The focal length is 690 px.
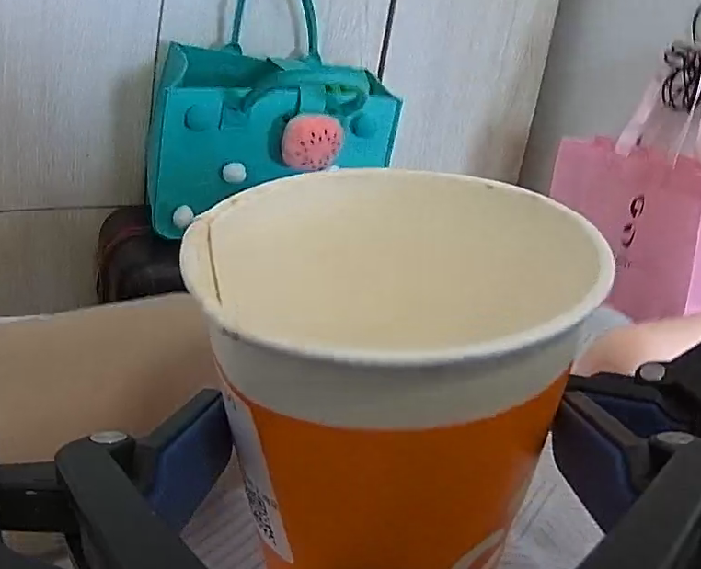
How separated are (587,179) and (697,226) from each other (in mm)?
221

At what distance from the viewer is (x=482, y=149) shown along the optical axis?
46.20 inches

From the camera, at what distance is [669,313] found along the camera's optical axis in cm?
85.6

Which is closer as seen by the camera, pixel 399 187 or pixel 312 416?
pixel 312 416

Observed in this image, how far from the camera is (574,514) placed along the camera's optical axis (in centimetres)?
26.6

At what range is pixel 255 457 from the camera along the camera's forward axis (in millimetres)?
122

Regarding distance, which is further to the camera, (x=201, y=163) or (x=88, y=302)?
(x=88, y=302)

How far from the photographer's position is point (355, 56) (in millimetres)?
972

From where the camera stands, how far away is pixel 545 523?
26.0 cm

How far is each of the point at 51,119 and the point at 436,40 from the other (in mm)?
589

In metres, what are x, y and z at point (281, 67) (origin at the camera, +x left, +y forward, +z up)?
(0.085, 0.799, 0.261)

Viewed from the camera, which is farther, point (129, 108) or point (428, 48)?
point (428, 48)

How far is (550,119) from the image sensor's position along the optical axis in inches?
46.38

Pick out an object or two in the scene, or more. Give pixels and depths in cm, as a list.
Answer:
- tan tumbler (74, 383): 18.4 cm
- orange paper cup (396, 411): 10.2 cm
- teal bag (272, 135): 75.2 cm
- pink tumbler (645, 342): 30.4 cm

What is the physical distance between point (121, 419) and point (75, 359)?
0.072ft

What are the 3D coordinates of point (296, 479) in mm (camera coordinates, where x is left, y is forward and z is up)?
(10, 116, -34)

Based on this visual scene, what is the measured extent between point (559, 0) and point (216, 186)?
75.2cm

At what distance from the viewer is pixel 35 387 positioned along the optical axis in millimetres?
176
